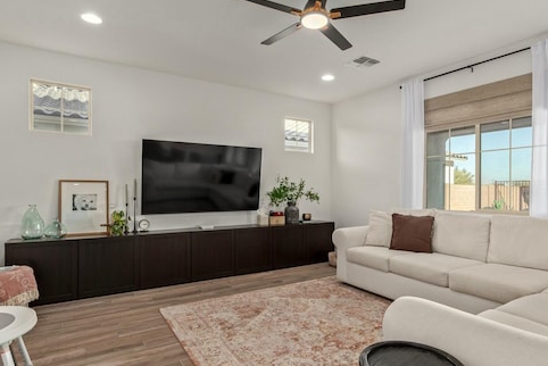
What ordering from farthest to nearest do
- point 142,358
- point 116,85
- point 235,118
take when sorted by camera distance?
point 235,118 → point 116,85 → point 142,358

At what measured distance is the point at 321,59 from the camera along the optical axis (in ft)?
13.6

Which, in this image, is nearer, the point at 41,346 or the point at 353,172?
the point at 41,346

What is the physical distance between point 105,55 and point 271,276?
3425mm

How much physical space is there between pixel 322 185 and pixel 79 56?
4.05 m

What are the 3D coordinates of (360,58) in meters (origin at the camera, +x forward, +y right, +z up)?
(4.08, 1.05, 1.49)

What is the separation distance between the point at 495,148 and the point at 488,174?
0.32 meters

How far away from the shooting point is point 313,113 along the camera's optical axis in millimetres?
6130

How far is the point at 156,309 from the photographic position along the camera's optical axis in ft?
11.3

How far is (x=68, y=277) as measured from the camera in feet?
12.2

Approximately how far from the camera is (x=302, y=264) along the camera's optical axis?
5.27 m

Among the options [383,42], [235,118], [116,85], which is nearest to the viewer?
[383,42]

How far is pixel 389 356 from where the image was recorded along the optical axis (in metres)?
1.25

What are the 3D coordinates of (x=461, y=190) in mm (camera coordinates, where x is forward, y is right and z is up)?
(4248, 2404, -95)

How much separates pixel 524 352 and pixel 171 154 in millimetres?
4275

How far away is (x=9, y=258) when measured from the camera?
11.5 feet

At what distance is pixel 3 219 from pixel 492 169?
553cm

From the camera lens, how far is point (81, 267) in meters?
3.80

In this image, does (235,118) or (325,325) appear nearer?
(325,325)

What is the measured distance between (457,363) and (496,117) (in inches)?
142

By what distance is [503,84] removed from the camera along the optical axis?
12.2 feet

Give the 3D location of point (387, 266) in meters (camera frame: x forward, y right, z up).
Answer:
(3.53, 1.20, -0.88)

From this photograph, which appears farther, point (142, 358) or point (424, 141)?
point (424, 141)
